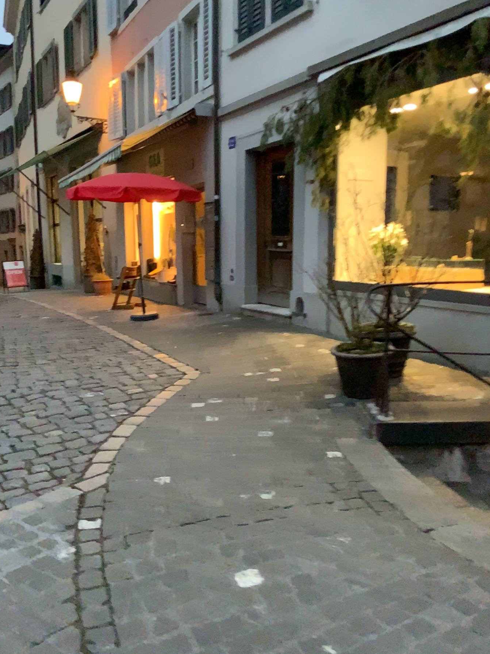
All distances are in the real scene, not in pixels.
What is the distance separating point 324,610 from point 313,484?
102cm

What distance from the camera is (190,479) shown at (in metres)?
3.14

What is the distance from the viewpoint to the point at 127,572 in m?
2.31

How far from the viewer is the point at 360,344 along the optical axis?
4.28m

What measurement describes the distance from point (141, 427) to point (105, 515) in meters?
1.23

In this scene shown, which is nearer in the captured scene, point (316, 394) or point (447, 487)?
point (447, 487)

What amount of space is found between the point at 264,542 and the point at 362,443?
53.8 inches

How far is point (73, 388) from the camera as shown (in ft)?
16.2

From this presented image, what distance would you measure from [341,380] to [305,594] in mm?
2559

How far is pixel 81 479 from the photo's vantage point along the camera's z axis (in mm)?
3179

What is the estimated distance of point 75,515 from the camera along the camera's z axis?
2.78m

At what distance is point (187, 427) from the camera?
3955mm

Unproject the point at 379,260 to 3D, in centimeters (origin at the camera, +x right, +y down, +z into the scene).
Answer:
(108, -54, 467)

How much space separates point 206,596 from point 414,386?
115 inches

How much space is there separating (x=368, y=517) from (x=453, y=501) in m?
0.58

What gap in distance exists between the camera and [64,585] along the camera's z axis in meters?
2.22

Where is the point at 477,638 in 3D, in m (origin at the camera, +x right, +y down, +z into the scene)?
(0.75, 1.01, 1.89)

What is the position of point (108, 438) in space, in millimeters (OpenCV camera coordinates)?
(-890, 725, 3785)

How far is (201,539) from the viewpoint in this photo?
252 cm
